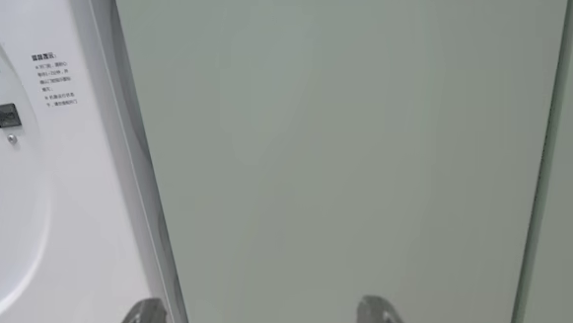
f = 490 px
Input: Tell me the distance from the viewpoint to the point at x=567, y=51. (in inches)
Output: I'd say 20.9in.
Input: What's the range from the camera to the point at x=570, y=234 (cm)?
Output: The depth is 59.4cm.
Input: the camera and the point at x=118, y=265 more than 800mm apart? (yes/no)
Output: No.
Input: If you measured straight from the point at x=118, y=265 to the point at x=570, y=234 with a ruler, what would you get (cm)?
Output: Somewhere around 54.1cm.
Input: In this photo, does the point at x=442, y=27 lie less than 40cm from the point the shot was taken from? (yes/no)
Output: No.
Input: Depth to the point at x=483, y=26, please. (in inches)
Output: Its depth is about 20.3in.
